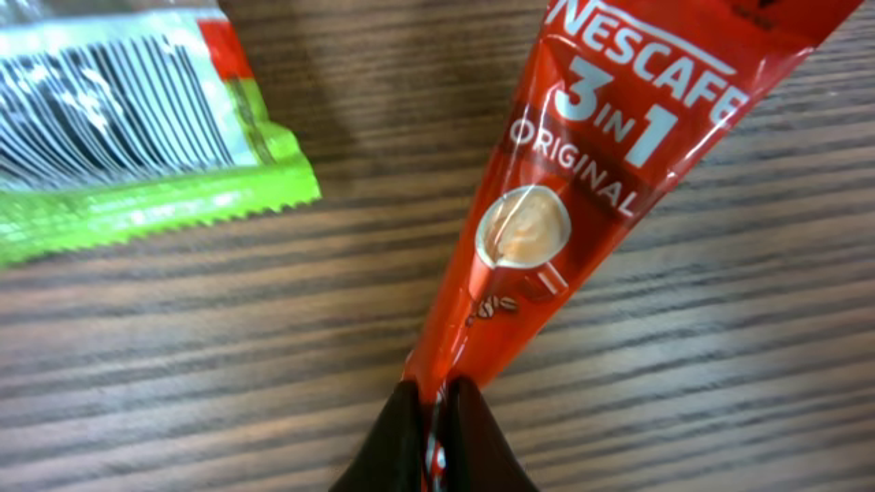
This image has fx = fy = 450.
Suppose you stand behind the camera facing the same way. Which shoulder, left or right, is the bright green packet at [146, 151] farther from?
Right.
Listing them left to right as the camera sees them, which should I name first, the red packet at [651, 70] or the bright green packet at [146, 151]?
The bright green packet.
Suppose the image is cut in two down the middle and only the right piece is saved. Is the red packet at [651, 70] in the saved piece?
Yes.
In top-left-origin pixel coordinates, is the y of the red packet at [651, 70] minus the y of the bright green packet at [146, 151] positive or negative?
Negative.
